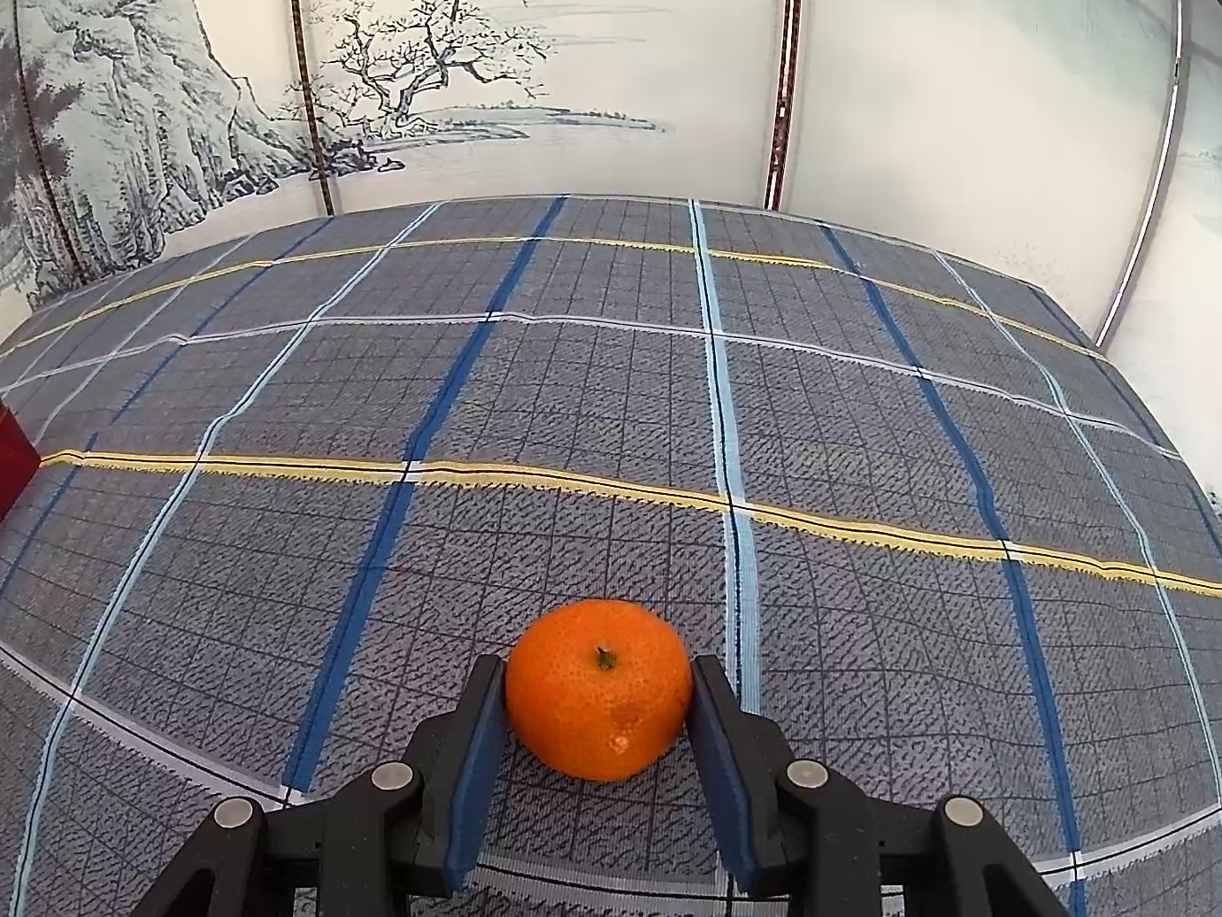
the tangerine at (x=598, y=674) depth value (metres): 0.099
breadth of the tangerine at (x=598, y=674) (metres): 0.037
